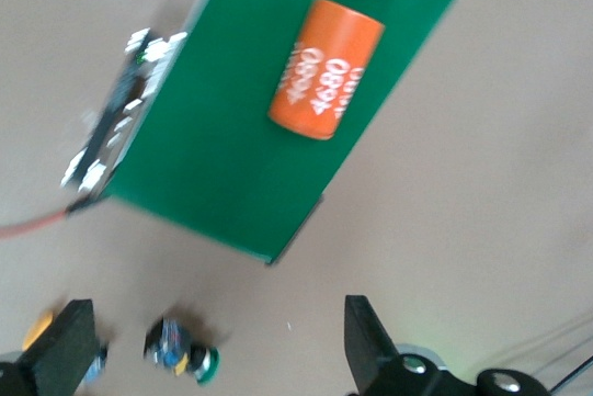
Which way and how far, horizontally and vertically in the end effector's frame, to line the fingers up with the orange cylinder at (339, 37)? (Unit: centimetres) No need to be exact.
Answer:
7 to the right and 12 up
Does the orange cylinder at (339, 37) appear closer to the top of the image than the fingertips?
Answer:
yes
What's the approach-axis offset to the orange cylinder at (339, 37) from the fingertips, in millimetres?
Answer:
110
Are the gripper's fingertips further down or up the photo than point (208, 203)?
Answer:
down
